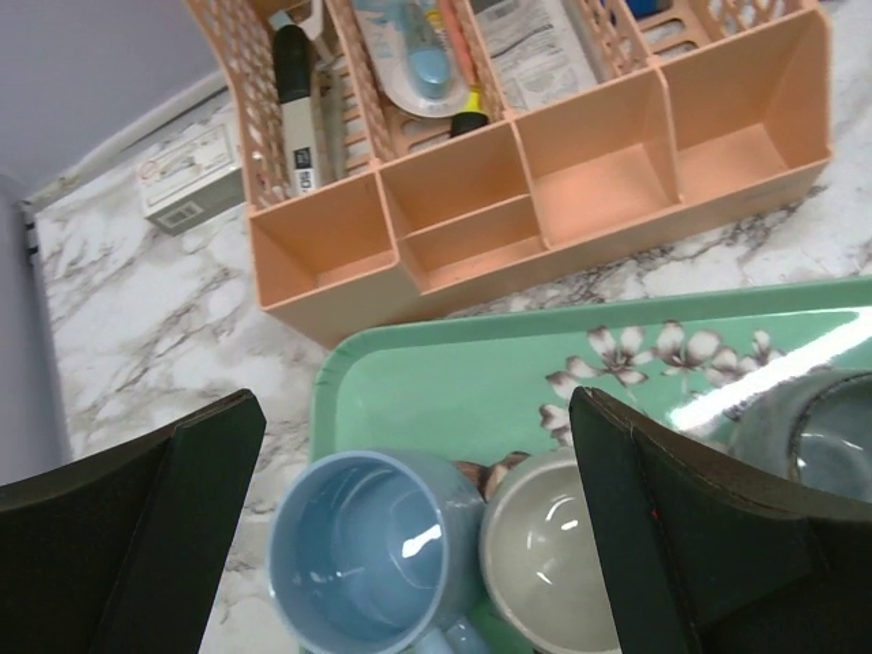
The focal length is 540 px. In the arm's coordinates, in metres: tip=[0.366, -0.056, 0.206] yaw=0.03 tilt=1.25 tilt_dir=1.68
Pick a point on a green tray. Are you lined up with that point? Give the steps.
Green tray: pixel (470, 388)
Where the gripper would land, going straight down: (503, 472)
Error right in the image ≈ -0.017 m
Error up in the image ≈ 0.052 m
Image right, in the arm's axes = (cos(yaw), sin(yaw)) = (cos(0.03), sin(0.03)) = (1.000, 0.030)
Image up, in the arm's axes = (-sin(yaw), cos(yaw)) = (-0.030, 1.000)
Move = error right × image right + error up × image up = -0.017 × (1.000, 0.030) + 0.052 × (-0.030, 1.000) = (-0.019, 0.051) m
New position = tip + move = (0.366, -0.056) + (-0.019, 0.051) = (0.347, -0.005) m
Distance to move = √((-0.019)² + 0.051²) = 0.054 m
Lined up (within 0.02 m)? 0.054 ≥ 0.02, so no
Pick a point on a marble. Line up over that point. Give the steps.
Marble: pixel (161, 330)
Where the gripper would land, going straight down: (503, 472)
Error right in the image ≈ -0.262 m
Error up in the image ≈ 0.117 m
Image right, in the arm's axes = (cos(yaw), sin(yaw)) = (cos(0.03), sin(0.03)) = (1.000, 0.030)
Image up, in the arm's axes = (-sin(yaw), cos(yaw)) = (-0.030, 1.000)
Move = error right × image right + error up × image up = -0.262 × (1.000, 0.030) + 0.117 × (-0.030, 1.000) = (-0.266, 0.109) m
New position = tip + move = (0.366, -0.056) + (-0.266, 0.109) = (0.100, 0.053) m
Distance to move = √((-0.266)² + 0.109²) = 0.287 m
Lined up before moving (within 0.02 m)? 0.287 ≥ 0.02, so no
